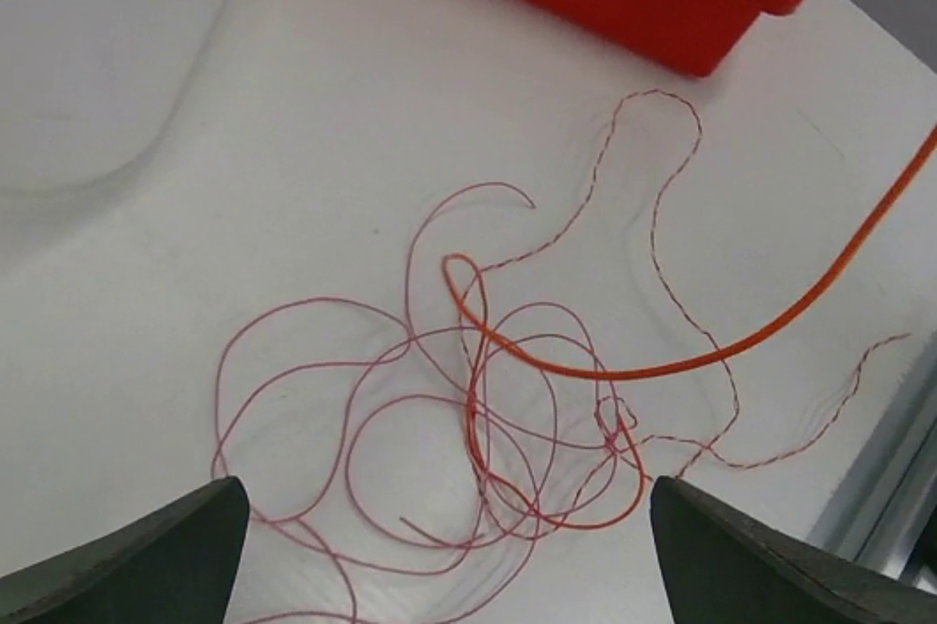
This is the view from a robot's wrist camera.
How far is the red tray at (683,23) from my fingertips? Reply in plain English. 37.3 centimetres, roughly.
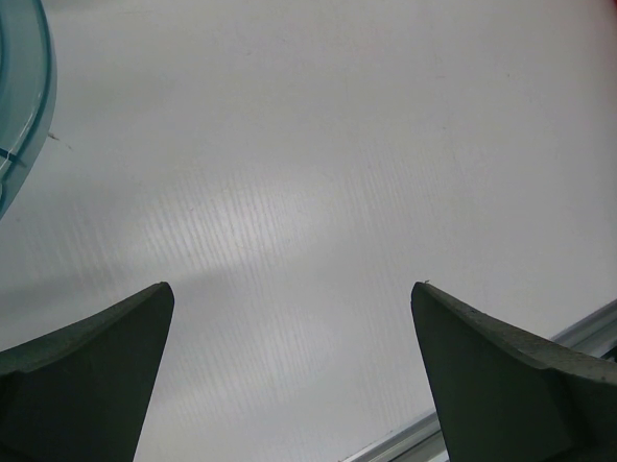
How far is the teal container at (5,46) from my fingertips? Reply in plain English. 14.2 centimetres, roughly.
